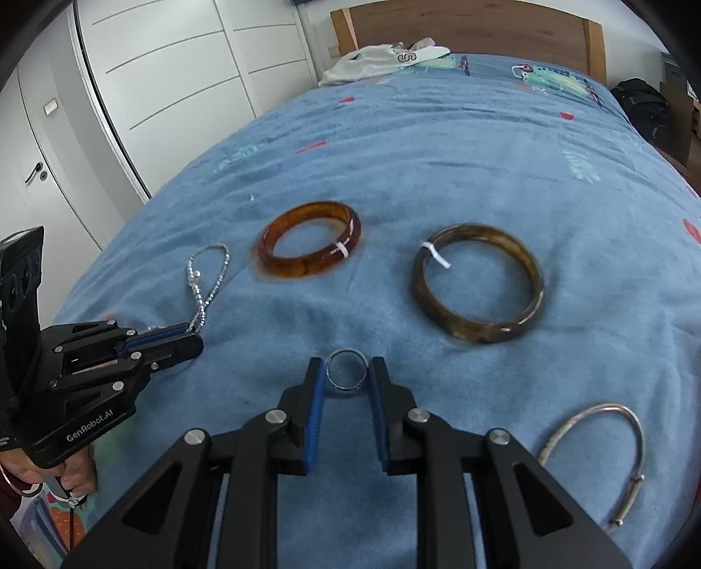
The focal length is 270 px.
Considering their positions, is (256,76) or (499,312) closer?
(499,312)

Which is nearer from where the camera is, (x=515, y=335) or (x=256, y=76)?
(x=515, y=335)

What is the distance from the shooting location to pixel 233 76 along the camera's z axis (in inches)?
34.95

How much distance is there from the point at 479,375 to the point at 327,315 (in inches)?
3.23

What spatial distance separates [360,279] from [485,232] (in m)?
0.08

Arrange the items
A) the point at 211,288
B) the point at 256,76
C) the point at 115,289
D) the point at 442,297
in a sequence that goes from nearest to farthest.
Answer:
the point at 442,297 < the point at 211,288 < the point at 115,289 < the point at 256,76

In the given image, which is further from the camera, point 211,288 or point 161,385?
point 211,288

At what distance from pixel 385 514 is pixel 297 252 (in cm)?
16.4

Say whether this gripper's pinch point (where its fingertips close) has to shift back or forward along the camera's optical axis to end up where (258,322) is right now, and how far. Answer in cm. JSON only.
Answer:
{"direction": "forward", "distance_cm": 2.3}

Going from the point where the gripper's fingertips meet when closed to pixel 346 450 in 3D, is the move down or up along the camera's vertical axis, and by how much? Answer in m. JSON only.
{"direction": "down", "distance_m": 0.030}

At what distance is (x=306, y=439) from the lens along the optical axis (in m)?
0.07

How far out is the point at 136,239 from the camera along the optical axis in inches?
12.43

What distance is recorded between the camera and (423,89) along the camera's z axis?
518mm

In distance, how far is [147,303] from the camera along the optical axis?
19.7 centimetres

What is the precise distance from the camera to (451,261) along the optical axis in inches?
5.71

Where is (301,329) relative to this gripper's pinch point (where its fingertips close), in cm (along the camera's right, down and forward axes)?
(-2.5, -1.8, 1.2)

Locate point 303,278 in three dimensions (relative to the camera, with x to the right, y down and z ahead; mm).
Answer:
(-27, -10, 165)

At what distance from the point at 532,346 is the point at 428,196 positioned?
13.3 cm

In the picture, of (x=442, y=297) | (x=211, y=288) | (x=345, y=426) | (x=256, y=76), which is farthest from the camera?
(x=256, y=76)

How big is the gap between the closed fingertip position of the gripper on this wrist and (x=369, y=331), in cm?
2.1

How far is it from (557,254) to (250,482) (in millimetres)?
187

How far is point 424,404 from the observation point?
104 millimetres

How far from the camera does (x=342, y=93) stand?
2.105 ft

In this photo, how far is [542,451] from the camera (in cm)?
7.3

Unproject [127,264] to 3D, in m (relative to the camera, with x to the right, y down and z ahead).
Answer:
(-0.288, -0.040, 0.266)

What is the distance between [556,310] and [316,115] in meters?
0.56

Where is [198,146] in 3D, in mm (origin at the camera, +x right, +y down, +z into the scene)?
(-636, -636, 899)
